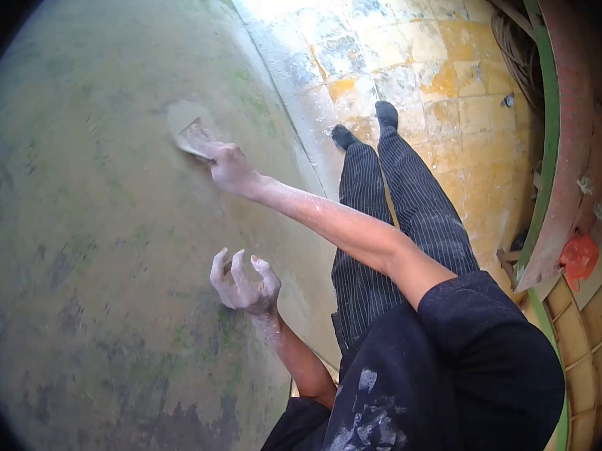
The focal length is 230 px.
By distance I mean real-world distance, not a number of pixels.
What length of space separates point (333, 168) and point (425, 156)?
0.490 m

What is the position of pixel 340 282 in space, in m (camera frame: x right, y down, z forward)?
(0.104, 0.150, 0.585)

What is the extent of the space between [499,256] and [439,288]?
1.818 meters

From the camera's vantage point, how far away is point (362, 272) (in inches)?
20.77

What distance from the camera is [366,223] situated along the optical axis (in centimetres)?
31.5

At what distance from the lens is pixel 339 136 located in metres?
1.019

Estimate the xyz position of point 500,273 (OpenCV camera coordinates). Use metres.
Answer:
(1.767, 0.402, 1.443)

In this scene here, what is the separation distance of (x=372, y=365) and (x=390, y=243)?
16.0 centimetres

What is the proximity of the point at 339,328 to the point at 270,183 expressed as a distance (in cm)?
37.8

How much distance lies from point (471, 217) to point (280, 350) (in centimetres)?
145.2

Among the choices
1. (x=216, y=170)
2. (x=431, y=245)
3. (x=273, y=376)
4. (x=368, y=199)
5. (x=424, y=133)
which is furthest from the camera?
(x=424, y=133)

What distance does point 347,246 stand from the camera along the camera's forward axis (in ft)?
1.098

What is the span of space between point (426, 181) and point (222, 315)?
66.6 cm

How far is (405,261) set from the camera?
0.267 m

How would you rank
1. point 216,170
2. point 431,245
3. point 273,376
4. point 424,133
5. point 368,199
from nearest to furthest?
1. point 216,170
2. point 273,376
3. point 431,245
4. point 368,199
5. point 424,133

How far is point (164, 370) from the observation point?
0.194 m

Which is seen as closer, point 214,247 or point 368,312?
point 214,247

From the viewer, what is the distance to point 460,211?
1.205 meters

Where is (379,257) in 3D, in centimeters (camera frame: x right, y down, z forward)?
(11.1, 4.4, 31.0)

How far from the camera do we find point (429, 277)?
0.741ft

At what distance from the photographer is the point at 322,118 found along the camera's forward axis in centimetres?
98.2

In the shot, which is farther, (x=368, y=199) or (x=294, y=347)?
(x=368, y=199)

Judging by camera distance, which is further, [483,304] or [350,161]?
[350,161]
